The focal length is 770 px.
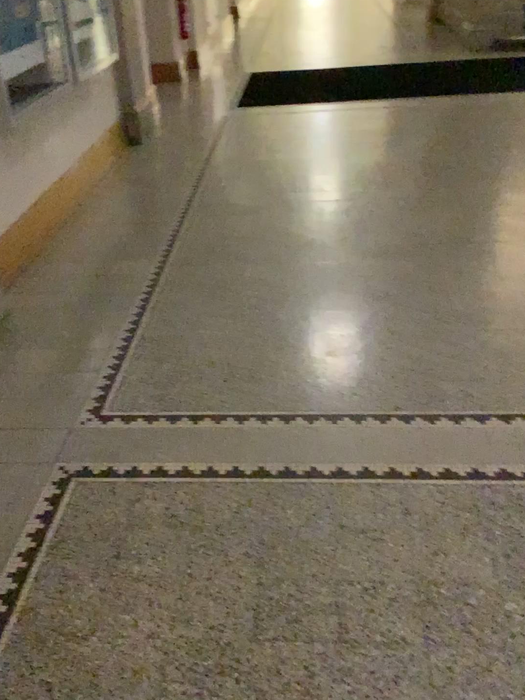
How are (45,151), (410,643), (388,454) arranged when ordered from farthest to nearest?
(45,151), (388,454), (410,643)

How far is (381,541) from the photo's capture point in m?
2.12

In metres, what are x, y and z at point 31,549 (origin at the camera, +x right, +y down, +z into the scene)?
(-0.65, 0.56, 2.13)

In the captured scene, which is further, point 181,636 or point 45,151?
point 45,151

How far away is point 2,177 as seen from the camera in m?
4.10

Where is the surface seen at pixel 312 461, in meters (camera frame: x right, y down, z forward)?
(0.16, 0.35, 2.45)

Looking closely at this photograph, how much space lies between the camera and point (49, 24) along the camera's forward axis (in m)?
4.49

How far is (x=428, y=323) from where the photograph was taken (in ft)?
10.8

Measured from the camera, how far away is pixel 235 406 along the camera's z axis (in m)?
2.75

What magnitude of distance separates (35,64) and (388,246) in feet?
7.36

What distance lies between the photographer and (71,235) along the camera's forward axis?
4406mm

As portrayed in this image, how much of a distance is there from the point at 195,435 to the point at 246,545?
0.56m

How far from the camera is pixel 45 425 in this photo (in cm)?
269

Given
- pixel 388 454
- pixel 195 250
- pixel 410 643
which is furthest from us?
pixel 195 250

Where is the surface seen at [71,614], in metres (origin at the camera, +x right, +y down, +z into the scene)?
(-0.48, 0.66, 1.91)

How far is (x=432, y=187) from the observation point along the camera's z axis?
190 inches

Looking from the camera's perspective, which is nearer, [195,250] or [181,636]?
[181,636]

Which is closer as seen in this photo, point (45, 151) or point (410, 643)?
point (410, 643)

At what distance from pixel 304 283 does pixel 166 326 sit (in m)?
0.75

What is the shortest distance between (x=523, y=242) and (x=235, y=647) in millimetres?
2923

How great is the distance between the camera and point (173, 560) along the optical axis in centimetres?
208

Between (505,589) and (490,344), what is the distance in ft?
4.37

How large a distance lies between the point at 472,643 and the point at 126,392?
61.0 inches
